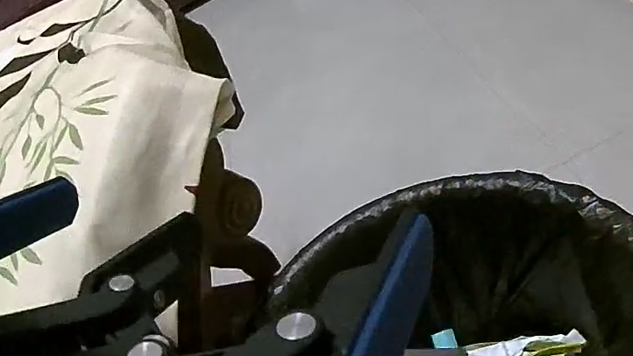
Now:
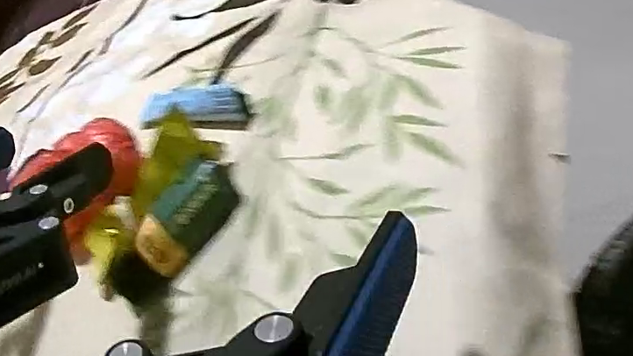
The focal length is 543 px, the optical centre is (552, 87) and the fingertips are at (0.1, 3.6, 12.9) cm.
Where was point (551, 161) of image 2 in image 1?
[181, 190]
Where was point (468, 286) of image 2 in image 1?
[60, 291]
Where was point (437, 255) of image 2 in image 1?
[45, 269]
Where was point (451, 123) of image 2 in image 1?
[84, 160]
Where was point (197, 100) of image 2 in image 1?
out of view
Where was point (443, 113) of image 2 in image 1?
[81, 153]
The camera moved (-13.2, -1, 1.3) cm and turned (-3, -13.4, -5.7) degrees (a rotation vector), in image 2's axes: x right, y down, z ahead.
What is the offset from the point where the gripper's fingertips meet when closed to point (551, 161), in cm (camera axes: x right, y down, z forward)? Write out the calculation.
In image 1: (181, 190)
Lens distortion: too large to triangulate
Depth ≈ 24.5 cm
Right of the camera = (x − centre x) × depth / focal length = (551 − 552) × 24.5 / 543 = 0.0 cm
Down from the camera = (y − centre y) × depth / focal length = (161 − 87) × 24.5 / 543 = 3.3 cm
From the fingertips = (right, down, depth) − fingertips = (0.0, 3.3, 24.5) − (0.1, 3.6, 12.9) = (-0.1, -0.3, 11.6) cm
Between the fingers? no
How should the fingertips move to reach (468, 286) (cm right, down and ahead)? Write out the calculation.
In image 1: (60, 291)
Lens distortion: too large to triangulate
Depth ≈ 15.9 cm
Right of the camera ≈ -2.6 cm
Down from the camera ≈ 6.2 cm
From the fingertips = (right, down, depth) − fingertips = (-2.6, 6.2, 15.9) − (0.1, 3.6, 12.9) = (-2.7, 2.6, 3.0) cm
Between the fingers? no
